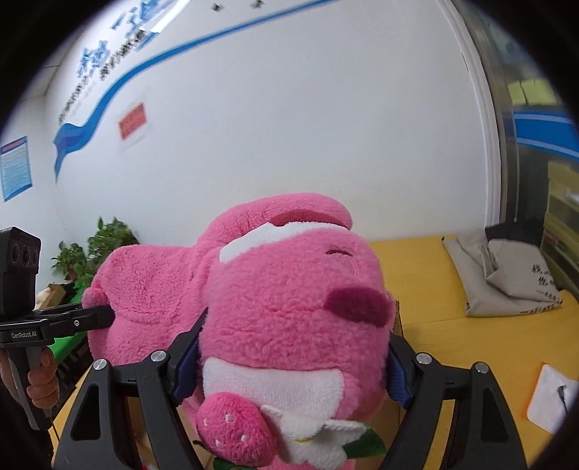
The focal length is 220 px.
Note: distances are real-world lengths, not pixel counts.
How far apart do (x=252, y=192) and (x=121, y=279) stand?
622 mm

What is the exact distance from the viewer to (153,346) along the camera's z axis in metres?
0.116

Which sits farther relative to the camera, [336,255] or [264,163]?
[264,163]

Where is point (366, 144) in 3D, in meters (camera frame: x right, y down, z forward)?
(0.211, -0.296, 0.560)

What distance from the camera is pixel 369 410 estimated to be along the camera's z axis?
0.079 m

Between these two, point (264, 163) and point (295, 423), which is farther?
point (264, 163)

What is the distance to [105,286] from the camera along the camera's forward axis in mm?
135

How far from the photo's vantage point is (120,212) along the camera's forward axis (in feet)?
3.142

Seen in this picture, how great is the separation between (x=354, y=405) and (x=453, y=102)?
758 mm

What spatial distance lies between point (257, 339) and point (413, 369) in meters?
0.062

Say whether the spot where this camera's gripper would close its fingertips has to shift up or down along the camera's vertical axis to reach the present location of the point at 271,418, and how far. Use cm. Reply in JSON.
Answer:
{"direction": "down", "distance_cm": 2.3}

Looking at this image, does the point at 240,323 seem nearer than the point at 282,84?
Yes

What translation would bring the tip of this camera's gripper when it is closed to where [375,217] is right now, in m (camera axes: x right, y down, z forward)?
(0.259, -0.135, 0.528)

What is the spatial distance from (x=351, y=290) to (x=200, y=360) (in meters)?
0.070

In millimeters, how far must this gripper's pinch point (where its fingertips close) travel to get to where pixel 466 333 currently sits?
391

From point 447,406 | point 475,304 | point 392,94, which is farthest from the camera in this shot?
point 392,94

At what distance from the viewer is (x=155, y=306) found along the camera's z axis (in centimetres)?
13.4

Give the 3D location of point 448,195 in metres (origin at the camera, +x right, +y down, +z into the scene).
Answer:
(0.487, -0.167, 0.556)

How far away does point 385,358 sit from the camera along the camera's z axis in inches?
3.31

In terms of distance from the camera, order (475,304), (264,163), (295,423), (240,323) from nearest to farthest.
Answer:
(295,423), (240,323), (475,304), (264,163)

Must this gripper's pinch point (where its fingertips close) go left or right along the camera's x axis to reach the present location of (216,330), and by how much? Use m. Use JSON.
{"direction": "left", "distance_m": 0.032}

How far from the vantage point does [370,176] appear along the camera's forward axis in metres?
0.601

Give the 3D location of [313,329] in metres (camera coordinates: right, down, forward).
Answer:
(0.008, 0.029, 0.077)

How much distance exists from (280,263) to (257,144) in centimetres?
65.2

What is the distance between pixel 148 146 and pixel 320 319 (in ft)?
3.311

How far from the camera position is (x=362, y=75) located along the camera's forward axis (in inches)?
18.19

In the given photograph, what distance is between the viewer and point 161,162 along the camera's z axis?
0.757 metres
